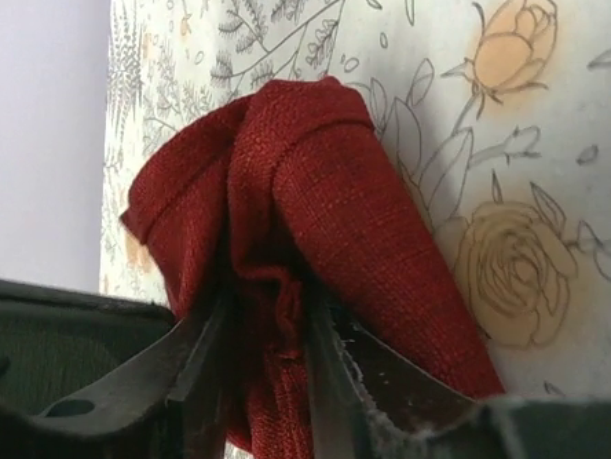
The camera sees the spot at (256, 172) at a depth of 12.1 centimetres.
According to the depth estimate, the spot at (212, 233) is 12.6 centimetres from the camera.
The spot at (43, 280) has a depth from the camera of 54.9 centimetres.
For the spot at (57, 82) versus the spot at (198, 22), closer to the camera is the spot at (198, 22).
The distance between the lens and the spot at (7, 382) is 11.4 centimetres.
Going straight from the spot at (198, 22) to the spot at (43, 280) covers 38.3 centimetres.
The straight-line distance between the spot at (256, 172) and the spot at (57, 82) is 43.8 centimetres.
